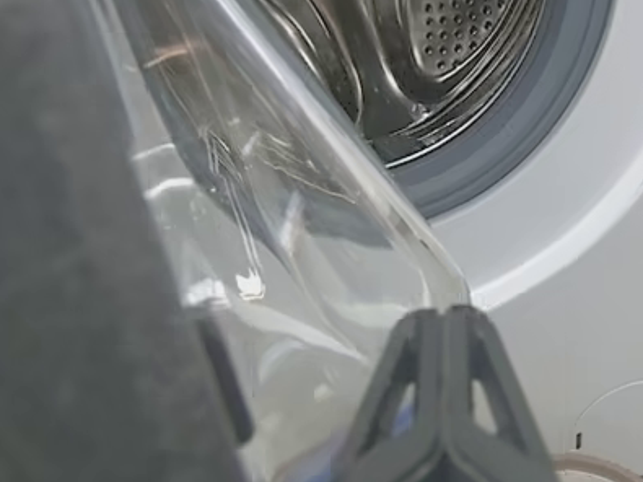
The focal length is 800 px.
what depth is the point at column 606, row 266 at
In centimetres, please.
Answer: Roughly 57 centimetres from the viewpoint.
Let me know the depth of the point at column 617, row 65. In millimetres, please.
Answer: About 517 millimetres.
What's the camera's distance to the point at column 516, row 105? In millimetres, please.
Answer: The point at column 516, row 105 sits about 535 millimetres away.
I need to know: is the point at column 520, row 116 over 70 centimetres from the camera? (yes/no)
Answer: No.
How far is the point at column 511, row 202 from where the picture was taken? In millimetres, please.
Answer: Roughly 559 millimetres.
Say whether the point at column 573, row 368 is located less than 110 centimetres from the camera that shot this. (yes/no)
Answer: Yes.
